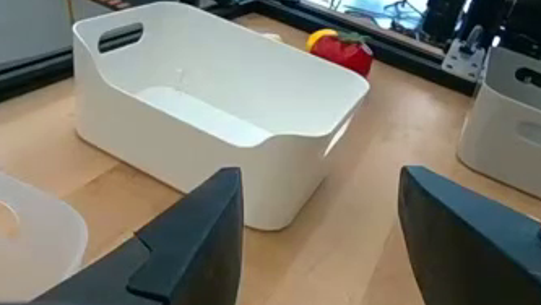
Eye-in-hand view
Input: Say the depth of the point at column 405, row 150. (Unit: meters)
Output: 0.507m.
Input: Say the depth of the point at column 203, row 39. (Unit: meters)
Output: 0.452m.
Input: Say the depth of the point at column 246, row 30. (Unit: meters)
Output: 0.437m.
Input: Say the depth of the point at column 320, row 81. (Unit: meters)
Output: 0.427m.
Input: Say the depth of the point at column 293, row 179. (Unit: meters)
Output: 0.333m.
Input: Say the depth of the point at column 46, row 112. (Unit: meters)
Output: 0.403m.
